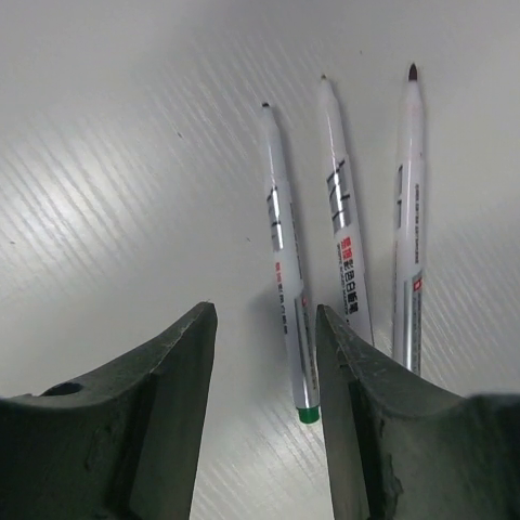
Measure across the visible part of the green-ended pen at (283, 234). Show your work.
Real span ≈ 13.1 cm
Edges: (265, 102), (310, 423)
Apparent span = √((310 - 265)² + (423 - 102)²) = 324 px
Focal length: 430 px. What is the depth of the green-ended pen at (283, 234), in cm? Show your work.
Depth = focal length × real span / apparent span = 430 × 13.1 / 324 = 17.4 cm
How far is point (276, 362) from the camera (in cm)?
18.0
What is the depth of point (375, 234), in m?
0.171
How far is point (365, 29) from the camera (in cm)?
16.1
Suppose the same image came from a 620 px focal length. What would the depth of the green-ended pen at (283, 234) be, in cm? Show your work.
Depth = focal length × real span / apparent span = 620 × 13.1 / 324 = 25.1 cm
